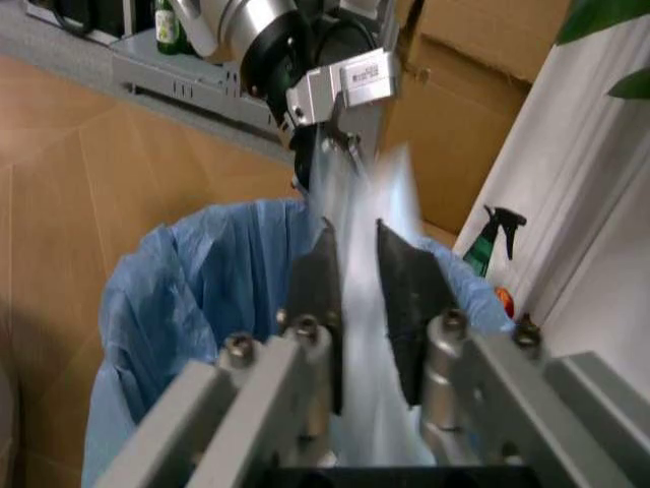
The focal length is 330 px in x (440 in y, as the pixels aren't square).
The bin seen at (193, 273) lies at roughly 0.254 m from the camera.
The spot at pixel (630, 352) has a depth from the camera of 0.410 m.
The direct distance between the spot at pixel (471, 111) and the bin seen at (193, 273) works out to 0.911 m.
From the viewpoint of this photo, the spot at pixel (493, 52) is 0.847 m away.
Given the spot at pixel (471, 111) and the spot at pixel (210, 221), the farther one from the lens is the spot at pixel (471, 111).
